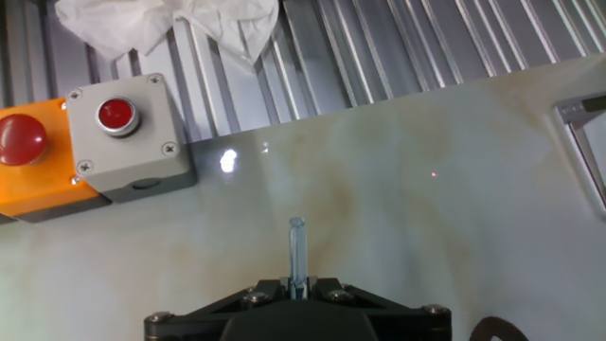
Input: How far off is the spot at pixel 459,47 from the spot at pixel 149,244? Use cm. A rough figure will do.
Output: About 38 cm.
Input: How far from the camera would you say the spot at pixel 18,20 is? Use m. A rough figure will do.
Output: 0.43 m, roughly.
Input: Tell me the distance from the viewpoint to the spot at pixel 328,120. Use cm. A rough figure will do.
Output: Around 43 cm.
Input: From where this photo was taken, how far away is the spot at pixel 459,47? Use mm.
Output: 471 mm.
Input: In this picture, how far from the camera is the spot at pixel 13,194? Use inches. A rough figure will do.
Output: Depth: 12 in.
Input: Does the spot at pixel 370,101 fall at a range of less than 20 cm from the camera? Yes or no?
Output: No
